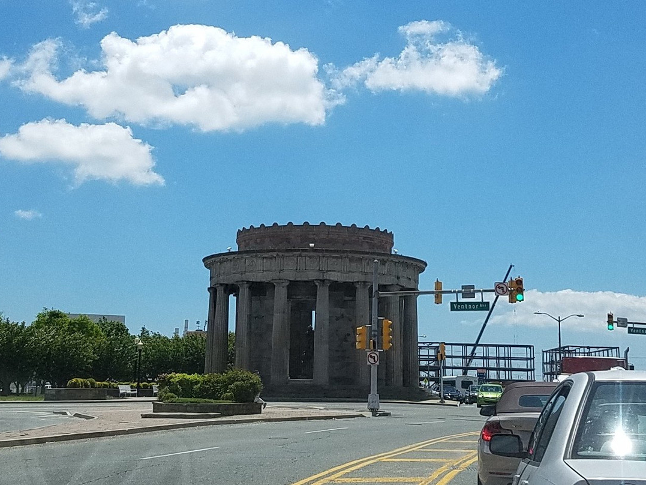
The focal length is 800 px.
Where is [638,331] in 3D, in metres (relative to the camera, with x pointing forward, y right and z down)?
(48.69, 19.17, 5.41)

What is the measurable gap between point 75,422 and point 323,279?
124ft

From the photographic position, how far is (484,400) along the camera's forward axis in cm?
4860

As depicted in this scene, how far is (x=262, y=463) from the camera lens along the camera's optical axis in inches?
586

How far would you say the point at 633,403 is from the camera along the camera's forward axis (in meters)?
4.33

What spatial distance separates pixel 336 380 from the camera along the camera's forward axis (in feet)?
215

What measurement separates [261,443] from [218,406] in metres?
11.0

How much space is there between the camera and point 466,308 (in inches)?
1502

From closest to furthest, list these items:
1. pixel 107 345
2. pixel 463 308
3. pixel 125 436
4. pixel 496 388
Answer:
pixel 125 436 → pixel 463 308 → pixel 496 388 → pixel 107 345

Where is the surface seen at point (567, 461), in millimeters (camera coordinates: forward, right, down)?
(3899, 1191, 1064)

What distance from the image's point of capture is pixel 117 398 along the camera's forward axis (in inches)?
2003

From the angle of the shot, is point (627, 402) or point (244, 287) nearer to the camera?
point (627, 402)

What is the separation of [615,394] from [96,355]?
7349 cm

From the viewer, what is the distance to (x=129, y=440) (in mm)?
20014

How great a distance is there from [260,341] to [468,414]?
30.9 meters

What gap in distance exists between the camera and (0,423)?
24.9 meters

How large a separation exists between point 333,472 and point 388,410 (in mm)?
30227

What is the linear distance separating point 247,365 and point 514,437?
60285mm

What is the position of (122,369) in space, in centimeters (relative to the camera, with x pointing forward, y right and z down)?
(7943, -1992, 1258)

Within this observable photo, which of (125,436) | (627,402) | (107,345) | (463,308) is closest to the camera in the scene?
(627,402)

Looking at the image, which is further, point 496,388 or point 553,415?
point 496,388

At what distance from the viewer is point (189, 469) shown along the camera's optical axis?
1380 centimetres
